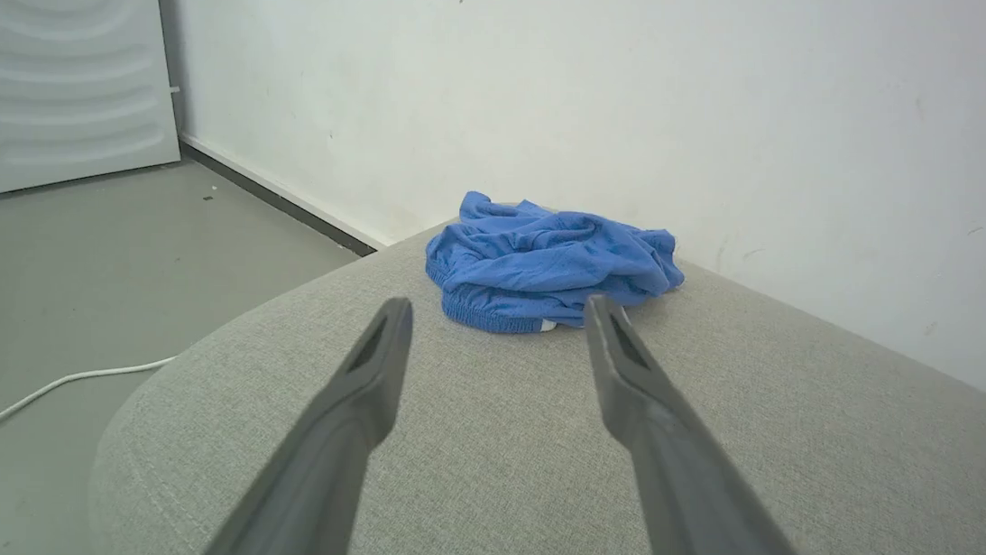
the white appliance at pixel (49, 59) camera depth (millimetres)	1006
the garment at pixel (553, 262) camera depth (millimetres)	326
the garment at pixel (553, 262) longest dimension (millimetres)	197
